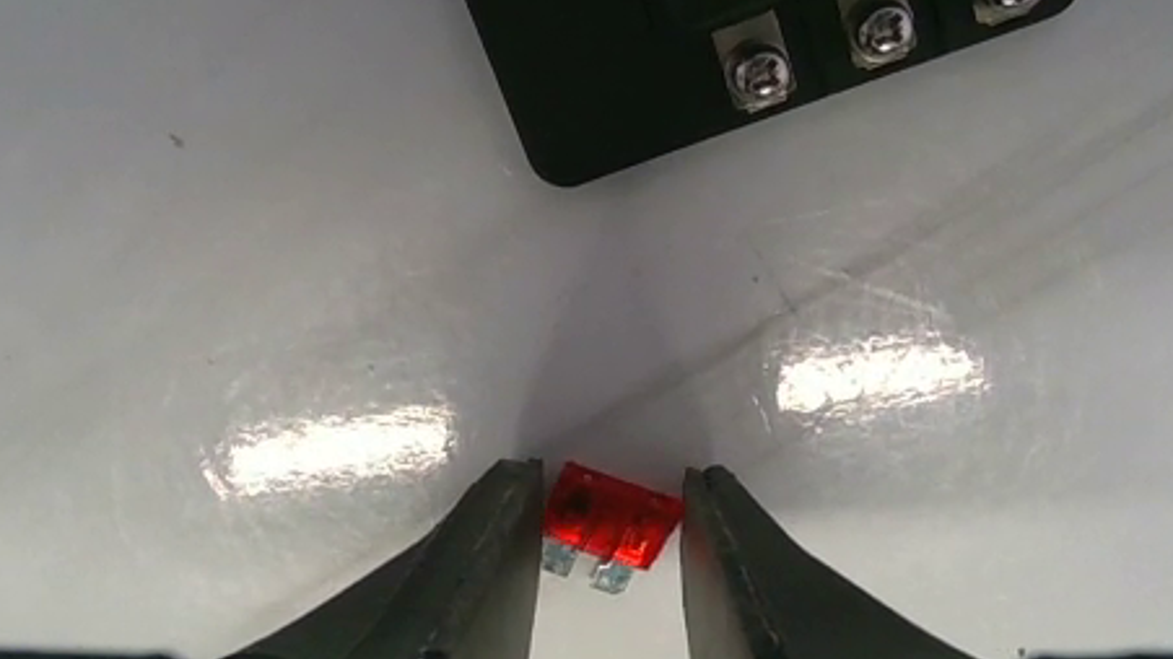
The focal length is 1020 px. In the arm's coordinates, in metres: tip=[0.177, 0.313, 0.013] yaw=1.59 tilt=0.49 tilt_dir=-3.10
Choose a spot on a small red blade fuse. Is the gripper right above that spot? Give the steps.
Small red blade fuse: at (608, 525)
Going straight down, the gripper lands at: (591, 487)
Error right in the picture: about 0.003 m
Error up in the picture: about -0.005 m
Picture right, in the arm's axes = (cos(yaw), sin(yaw)) = (cos(1.59), sin(1.59)) = (-0.019, 1.000)
Picture up, in the arm's axes = (-sin(yaw), cos(yaw)) = (-1.000, -0.019)
Move = error right * picture right + error up * picture up = 0.003 * (-0.019, 1.000) + (-0.005) * (-1.000, -0.019) = (0.005, 0.003) m
Goal = tip + move = (0.177, 0.313) + (0.005, 0.003) = (0.182, 0.316) m
Distance to move = sqrt(0.005^2 + 0.003^2) = 0.006 m
Lined up (within 0.02 m)? 0.006 < 0.02, so yes
